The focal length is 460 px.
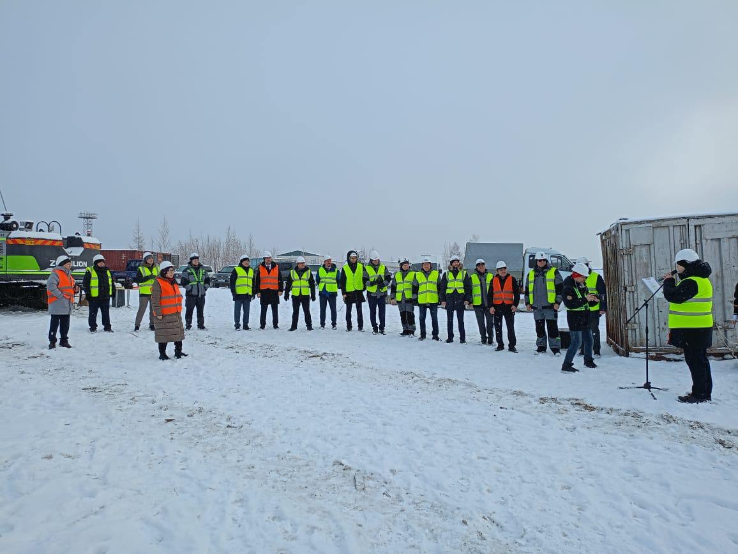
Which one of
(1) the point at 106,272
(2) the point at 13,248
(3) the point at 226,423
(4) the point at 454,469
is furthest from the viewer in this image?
(2) the point at 13,248

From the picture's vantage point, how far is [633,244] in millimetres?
8125

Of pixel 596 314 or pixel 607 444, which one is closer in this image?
pixel 607 444

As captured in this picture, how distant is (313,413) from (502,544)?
8.70 feet

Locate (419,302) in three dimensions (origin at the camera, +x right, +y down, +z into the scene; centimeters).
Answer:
(117, 59, 1054)

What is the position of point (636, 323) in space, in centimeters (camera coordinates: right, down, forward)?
(471, 82, 804)

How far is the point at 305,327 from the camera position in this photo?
39.4ft

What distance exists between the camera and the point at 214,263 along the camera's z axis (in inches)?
3088

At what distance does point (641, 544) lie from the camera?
2.79 meters

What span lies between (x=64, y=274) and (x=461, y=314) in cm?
816

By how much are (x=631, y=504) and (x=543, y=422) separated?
160 centimetres

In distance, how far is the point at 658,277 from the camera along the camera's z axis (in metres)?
7.91

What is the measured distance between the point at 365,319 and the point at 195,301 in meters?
5.50

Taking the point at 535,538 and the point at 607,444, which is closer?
the point at 535,538

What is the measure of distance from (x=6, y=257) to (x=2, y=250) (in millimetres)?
249

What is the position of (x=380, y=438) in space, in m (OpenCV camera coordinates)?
(0.11, 1.53, 4.34)

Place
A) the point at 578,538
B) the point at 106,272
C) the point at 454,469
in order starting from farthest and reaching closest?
the point at 106,272, the point at 454,469, the point at 578,538

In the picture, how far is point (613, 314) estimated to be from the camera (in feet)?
29.0

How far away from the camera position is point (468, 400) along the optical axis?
18.5ft

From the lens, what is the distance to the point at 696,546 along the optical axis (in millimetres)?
2762

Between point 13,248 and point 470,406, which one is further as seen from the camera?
point 13,248

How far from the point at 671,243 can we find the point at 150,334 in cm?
1067

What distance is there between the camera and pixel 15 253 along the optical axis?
45.6ft
